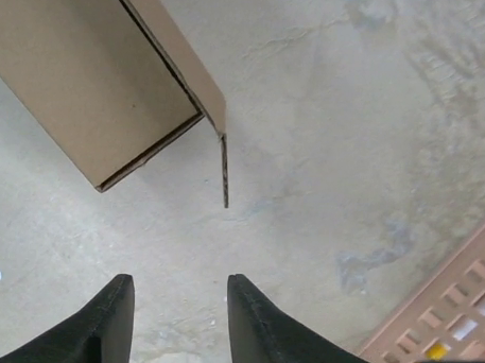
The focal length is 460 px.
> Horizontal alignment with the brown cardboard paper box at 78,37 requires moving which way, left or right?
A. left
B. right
A
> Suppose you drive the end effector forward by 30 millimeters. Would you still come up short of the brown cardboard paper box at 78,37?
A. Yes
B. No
A
